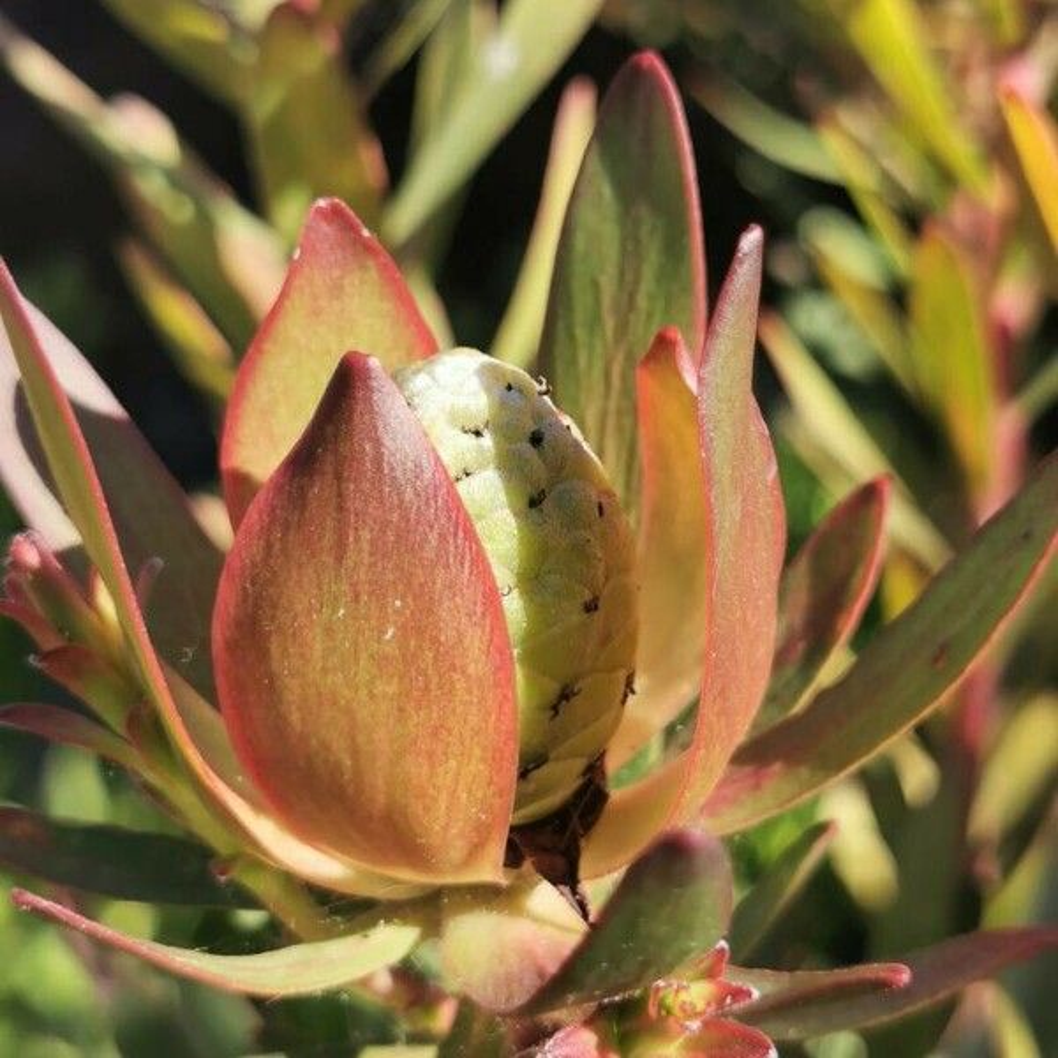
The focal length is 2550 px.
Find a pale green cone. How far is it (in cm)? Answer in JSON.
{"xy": [538, 558], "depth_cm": 19.0}
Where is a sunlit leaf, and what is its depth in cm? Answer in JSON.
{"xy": [369, 648], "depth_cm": 17.1}
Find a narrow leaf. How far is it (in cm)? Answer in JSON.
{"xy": [727, 577], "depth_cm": 17.2}
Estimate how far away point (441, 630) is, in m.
0.170
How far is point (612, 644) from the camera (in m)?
0.196
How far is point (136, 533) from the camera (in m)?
0.208
